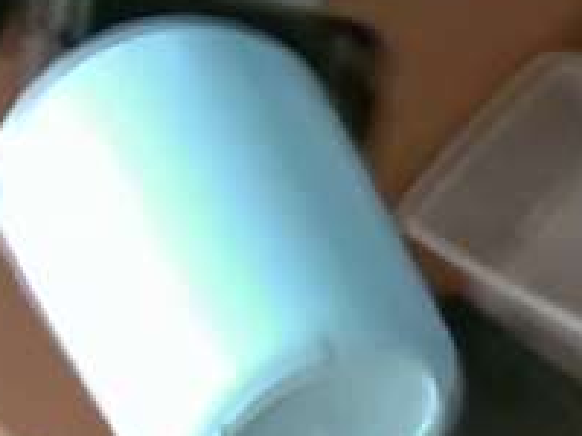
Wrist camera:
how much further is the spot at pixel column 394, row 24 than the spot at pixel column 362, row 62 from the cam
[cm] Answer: 71.9cm
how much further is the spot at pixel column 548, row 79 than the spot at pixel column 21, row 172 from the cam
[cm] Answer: 53.2cm
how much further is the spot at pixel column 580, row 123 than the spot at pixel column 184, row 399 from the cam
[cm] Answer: 57.9cm
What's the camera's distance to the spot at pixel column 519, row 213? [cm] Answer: 77.1cm
